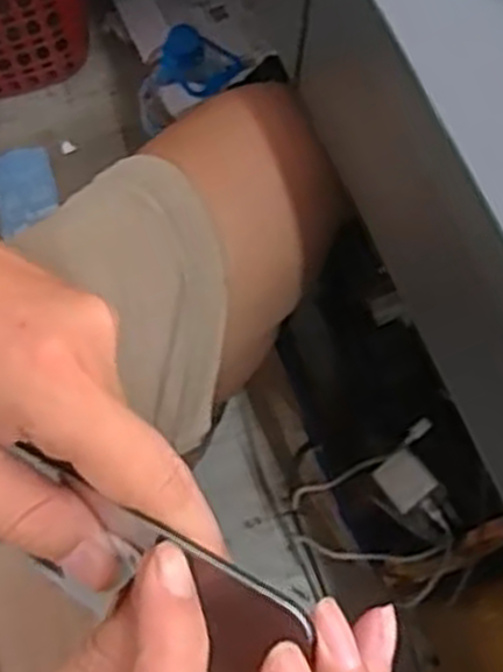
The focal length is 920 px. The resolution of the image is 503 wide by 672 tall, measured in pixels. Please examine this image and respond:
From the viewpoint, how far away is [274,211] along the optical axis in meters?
0.54

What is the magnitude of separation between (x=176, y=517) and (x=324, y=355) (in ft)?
1.82

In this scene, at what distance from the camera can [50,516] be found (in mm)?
279

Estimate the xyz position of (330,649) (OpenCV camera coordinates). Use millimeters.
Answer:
(19, 79, 252)

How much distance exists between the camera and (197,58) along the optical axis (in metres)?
0.78

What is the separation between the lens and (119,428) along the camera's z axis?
0.27m

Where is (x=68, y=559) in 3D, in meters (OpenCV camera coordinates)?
(-0.056, 0.066, 0.288)

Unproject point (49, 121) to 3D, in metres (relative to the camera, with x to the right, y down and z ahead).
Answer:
(-0.248, -0.264, 1.099)

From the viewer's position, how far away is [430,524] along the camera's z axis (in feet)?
2.61

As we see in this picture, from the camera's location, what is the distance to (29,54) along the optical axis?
1012 mm

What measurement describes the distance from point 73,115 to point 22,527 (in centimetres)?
89.7

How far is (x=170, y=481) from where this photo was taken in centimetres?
27.0

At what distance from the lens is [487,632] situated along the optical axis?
69.9 centimetres

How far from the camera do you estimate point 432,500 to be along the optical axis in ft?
2.61
